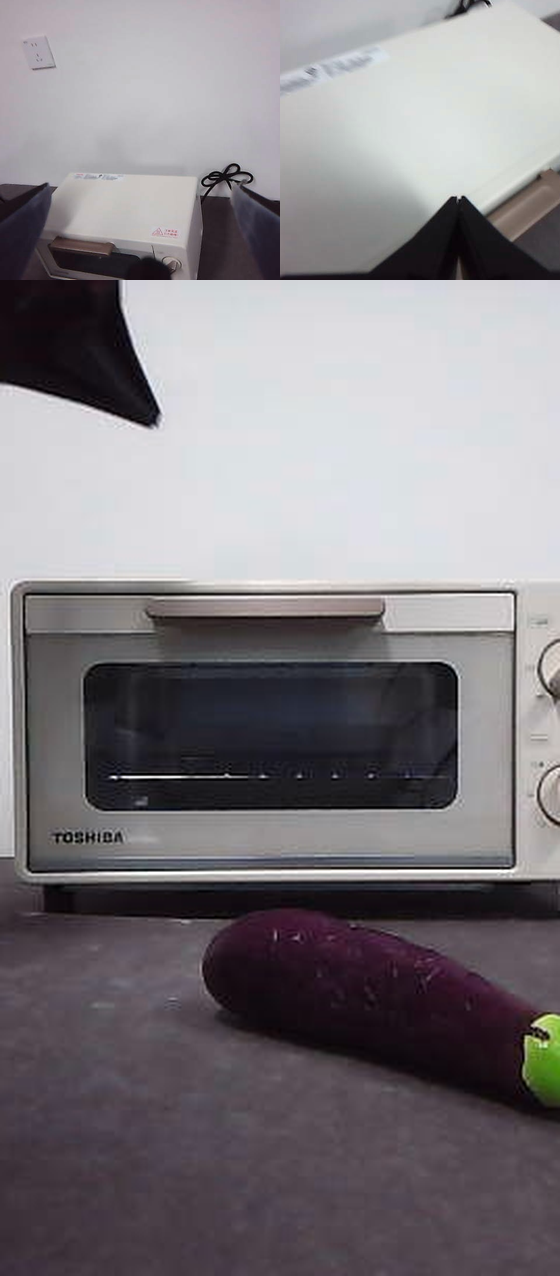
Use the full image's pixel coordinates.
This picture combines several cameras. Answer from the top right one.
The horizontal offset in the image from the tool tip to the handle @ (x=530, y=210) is 0.052m right.
